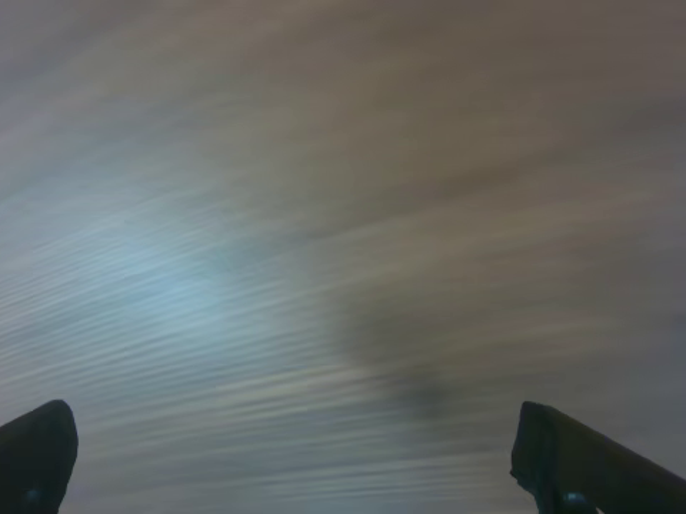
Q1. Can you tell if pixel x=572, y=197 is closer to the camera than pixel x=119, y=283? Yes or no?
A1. yes

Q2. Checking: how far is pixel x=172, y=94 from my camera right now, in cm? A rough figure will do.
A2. 16cm

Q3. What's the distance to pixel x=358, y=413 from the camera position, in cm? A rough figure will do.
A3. 15cm

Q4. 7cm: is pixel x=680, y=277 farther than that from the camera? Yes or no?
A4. yes

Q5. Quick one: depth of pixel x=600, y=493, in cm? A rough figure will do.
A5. 7cm

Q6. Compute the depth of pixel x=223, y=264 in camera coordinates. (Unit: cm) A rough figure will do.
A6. 16cm

